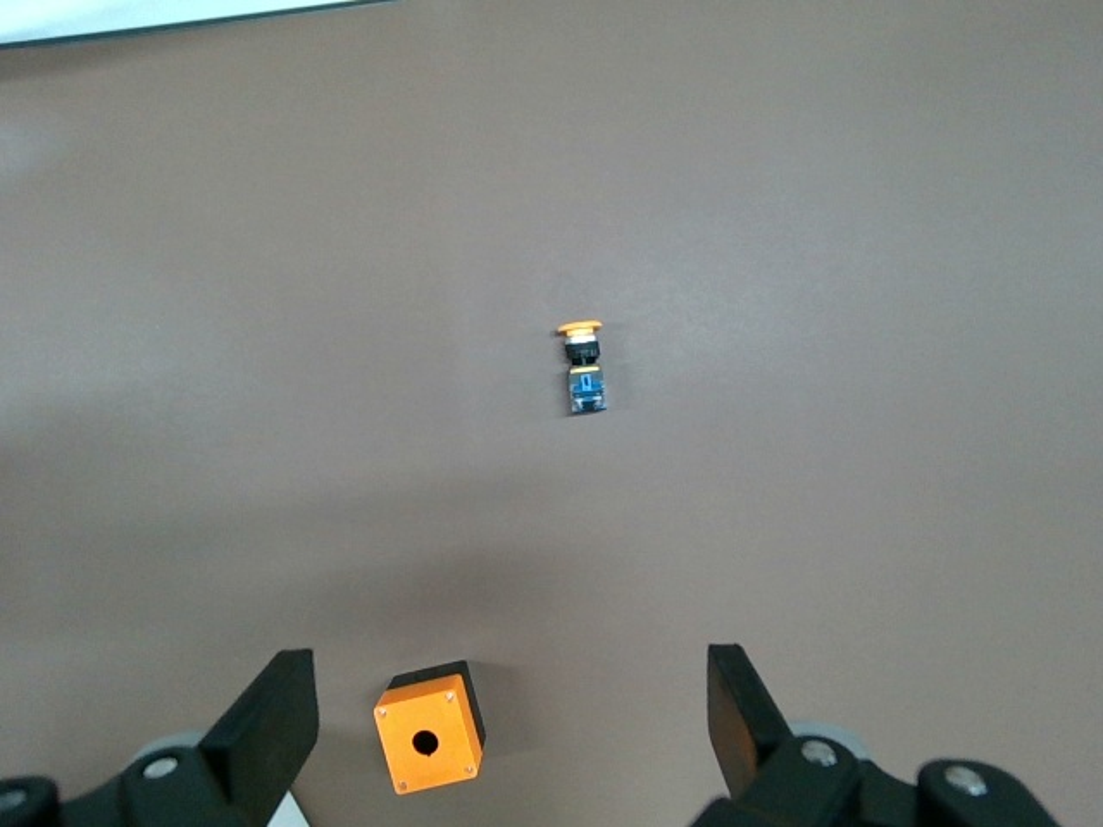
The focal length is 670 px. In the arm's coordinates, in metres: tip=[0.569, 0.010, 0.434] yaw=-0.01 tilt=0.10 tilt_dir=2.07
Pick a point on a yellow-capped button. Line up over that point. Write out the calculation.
Yellow-capped button: pixel (583, 359)
Going straight down, the gripper lands at: (563, 468)
Gap right in the picture ~ 0.019 m
Gap up in the picture ~ 0.096 m
Picture right, in the arm's axes = (cos(yaw), sin(yaw)) = (cos(-0.01), sin(-0.01)) = (1.000, -0.010)
Picture up, in the arm's axes = (-sin(yaw), cos(yaw)) = (0.010, 1.000)
Move = gap right * picture right + gap up * picture up = 0.019 * (1.000, -0.010) + 0.096 * (0.010, 1.000) = (0.020, 0.096) m
New position = tip + move = (0.569, 0.010) + (0.020, 0.096) = (0.589, 0.106) m
Distance to move = sqrt(0.020**2 + 0.096**2) = 0.098 m
Lined up to begin with (within 0.02 m)? 0.098 >= 0.02, so no
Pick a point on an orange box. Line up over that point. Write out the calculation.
Orange box: pixel (426, 727)
Going straight down, the gripper lands at: (563, 468)
Gap right in the picture ~ -0.114 m
Gap up in the picture ~ -0.208 m
Picture right, in the arm's axes = (cos(yaw), sin(yaw)) = (cos(-0.01), sin(-0.01)) = (1.000, -0.010)
Picture up, in the arm's axes = (-sin(yaw), cos(yaw)) = (0.010, 1.000)
Move = gap right * picture right + gap up * picture up = -0.114 * (1.000, -0.010) + (-0.208) * (0.010, 1.000) = (-0.116, -0.207) m
New position = tip + move = (0.569, 0.010) + (-0.116, -0.207) = (0.453, -0.197) m
Distance to move = sqrt((-0.116)**2 + (-0.207)**2) = 0.237 m
Lined up to begin with (within 0.02 m)? 0.237 >= 0.02, so no
